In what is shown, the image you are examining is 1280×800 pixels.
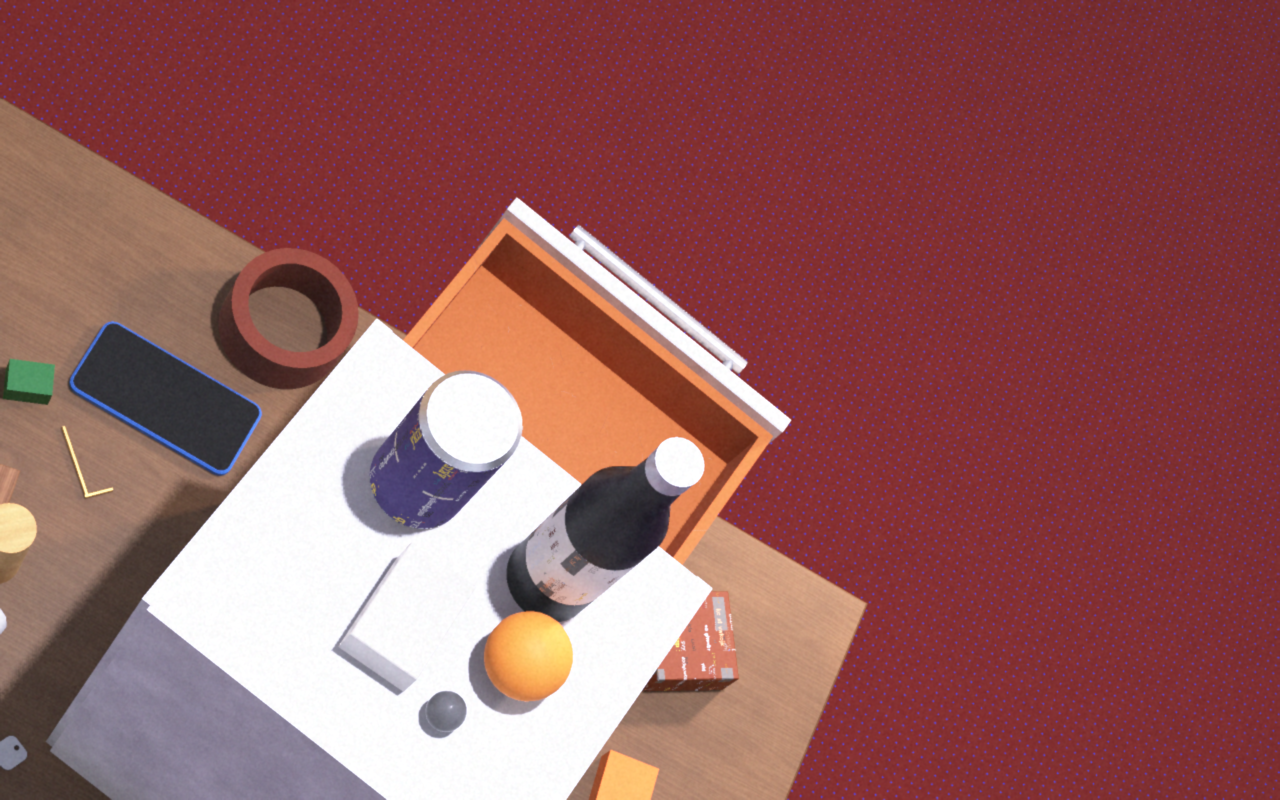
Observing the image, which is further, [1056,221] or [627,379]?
[1056,221]

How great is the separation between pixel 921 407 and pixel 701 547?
124.4cm

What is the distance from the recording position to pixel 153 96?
3163 mm

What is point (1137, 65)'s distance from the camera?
12.246ft

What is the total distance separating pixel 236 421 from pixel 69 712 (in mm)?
308

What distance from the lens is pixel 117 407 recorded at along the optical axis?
2.05 metres

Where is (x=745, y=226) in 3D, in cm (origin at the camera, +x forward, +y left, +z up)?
(340.0, -13.6, 22.3)

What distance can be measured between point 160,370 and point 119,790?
1.122 ft

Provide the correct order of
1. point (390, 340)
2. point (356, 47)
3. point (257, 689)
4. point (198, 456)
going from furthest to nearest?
1. point (356, 47)
2. point (198, 456)
3. point (390, 340)
4. point (257, 689)

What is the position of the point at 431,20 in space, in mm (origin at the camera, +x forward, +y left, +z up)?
(3340, 263, 480)

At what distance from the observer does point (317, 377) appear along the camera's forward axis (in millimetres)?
2113

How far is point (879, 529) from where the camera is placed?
3.31 meters

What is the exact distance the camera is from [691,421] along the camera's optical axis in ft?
6.20

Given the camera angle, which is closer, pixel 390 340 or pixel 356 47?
pixel 390 340

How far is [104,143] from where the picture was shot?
3118 millimetres

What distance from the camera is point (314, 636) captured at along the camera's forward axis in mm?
1657

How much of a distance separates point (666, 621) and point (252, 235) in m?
1.52
